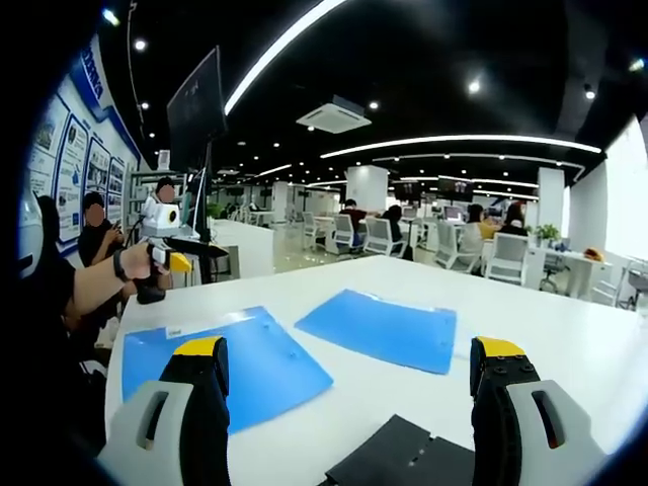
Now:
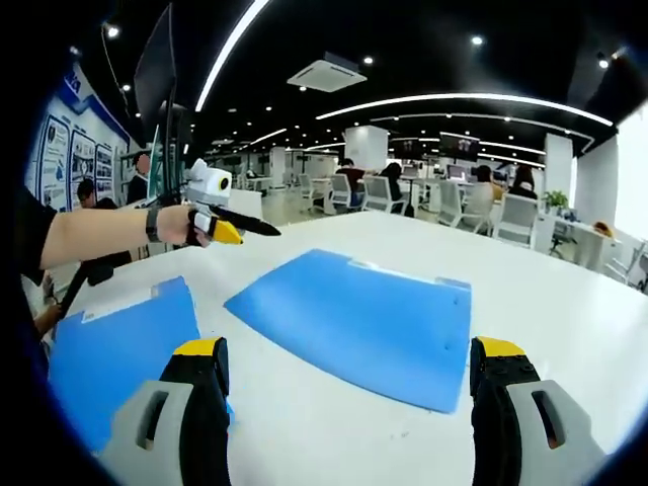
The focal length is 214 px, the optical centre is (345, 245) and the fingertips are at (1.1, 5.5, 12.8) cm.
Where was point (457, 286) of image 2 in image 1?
[449, 312]
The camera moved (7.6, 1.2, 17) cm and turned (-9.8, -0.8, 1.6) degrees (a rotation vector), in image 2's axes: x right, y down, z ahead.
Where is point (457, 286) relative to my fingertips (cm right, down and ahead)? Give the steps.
In image 1: (449, 312)
Lens distortion: too large to triangulate
Depth by eye ~ 32.0 cm
Right of the camera ~ 18.6 cm
Down from the camera ~ 6.7 cm
Offset = (right, down, depth) - fingertips = (18.6, 6.7, 32.0) - (1.1, 5.5, 12.8) = (17.5, 1.2, 19.2) cm
Would the fingertips close on that exact spot? no
